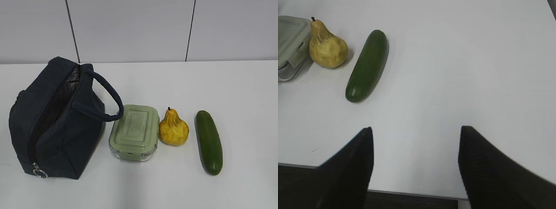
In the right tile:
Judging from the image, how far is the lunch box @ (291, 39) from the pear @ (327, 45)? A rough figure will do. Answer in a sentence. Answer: A string stretched from the lunch box @ (291, 39) to the pear @ (327, 45) would measure 70 mm.
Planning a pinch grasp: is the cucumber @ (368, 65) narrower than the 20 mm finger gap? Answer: no
